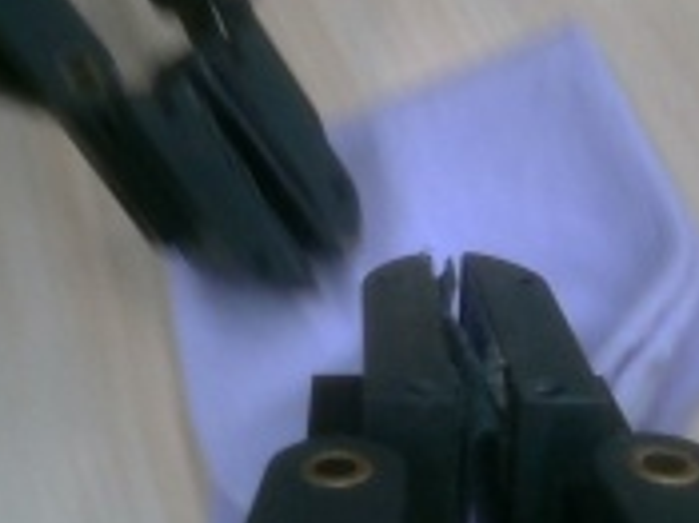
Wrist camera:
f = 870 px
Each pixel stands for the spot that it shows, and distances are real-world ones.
A straight line from the spot at (37, 261) to the spot at (265, 185) would be 5.8 centimetres long.
The photo places the spot at (229, 25) at a depth of 13.2 centimetres.
The spot at (481, 73) has a depth from the camera of 17.7 centimetres.
The distance of the spot at (229, 25) from the spot at (237, 473) is about 7.2 centimetres.
In camera coordinates, the spot at (237, 473) has a depth of 14.5 centimetres.
In camera coordinates, the spot at (453, 409) has a depth of 6.9 centimetres.
